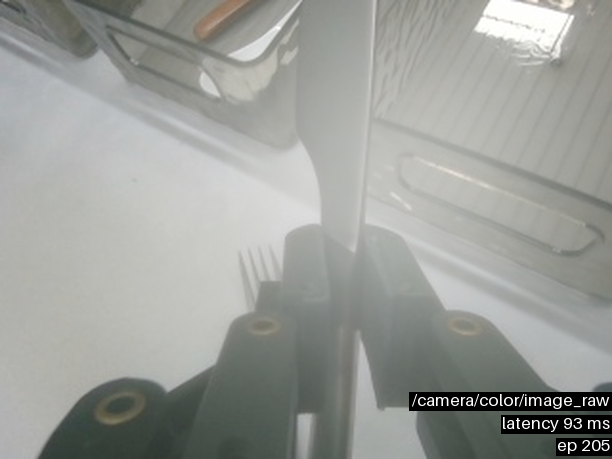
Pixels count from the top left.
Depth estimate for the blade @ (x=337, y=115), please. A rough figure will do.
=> It's about 0.08 metres away.
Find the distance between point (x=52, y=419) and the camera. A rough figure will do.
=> It's 0.22 metres away.
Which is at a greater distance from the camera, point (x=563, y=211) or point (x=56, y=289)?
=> Point (x=56, y=289) is deeper.
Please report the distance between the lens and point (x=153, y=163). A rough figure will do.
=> Around 0.27 metres.
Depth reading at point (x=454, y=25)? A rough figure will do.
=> Its depth is about 0.27 metres.
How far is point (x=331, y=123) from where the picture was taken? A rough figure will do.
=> It's 0.08 metres away.
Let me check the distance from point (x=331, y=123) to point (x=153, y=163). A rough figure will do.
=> Around 0.22 metres.
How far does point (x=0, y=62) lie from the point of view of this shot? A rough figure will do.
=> Roughly 0.33 metres.
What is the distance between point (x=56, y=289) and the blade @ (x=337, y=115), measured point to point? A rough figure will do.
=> About 0.24 metres, straight-line.
